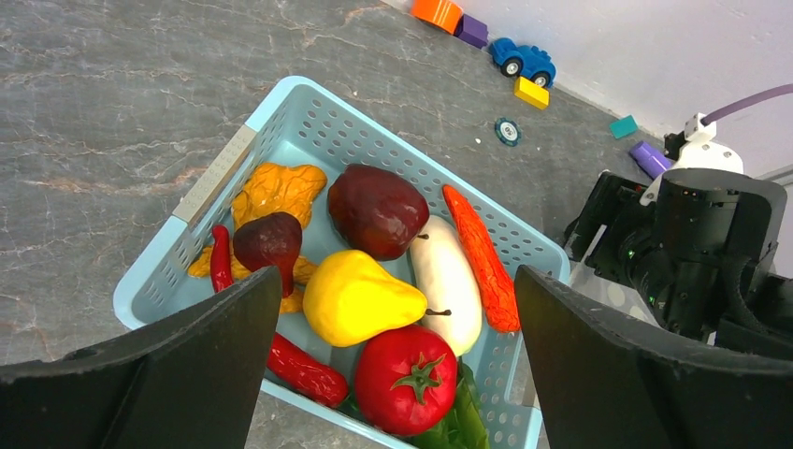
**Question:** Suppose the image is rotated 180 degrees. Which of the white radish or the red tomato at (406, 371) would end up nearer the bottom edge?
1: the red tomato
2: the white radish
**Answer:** 2

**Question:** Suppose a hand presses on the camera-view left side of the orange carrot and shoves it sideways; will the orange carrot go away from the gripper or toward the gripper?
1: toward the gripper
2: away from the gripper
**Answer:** 2

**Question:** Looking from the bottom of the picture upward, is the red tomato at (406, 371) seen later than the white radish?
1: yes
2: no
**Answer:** 2

